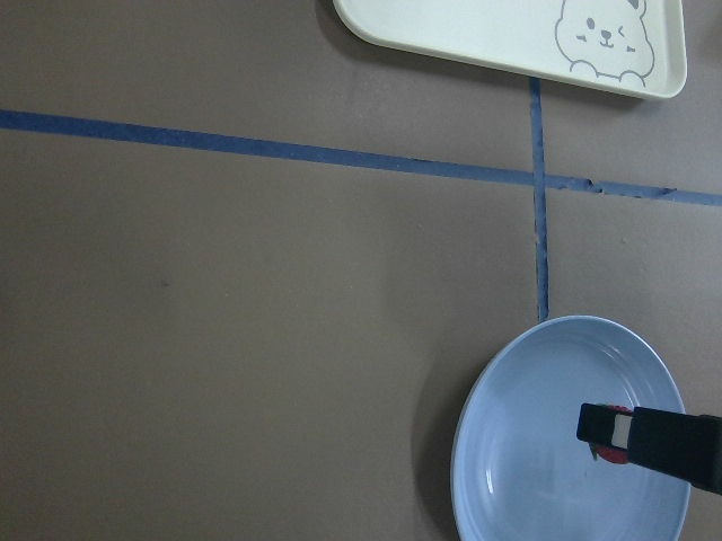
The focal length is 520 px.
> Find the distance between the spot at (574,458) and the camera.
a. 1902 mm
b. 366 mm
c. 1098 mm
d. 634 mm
b.
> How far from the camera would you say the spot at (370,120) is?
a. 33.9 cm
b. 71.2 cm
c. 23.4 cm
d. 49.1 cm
a.
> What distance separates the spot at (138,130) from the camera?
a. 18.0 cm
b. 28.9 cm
b.
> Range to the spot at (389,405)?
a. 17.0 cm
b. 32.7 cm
b.
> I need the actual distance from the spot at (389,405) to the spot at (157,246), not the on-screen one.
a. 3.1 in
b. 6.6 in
b.
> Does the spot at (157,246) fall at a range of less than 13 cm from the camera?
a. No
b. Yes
a.
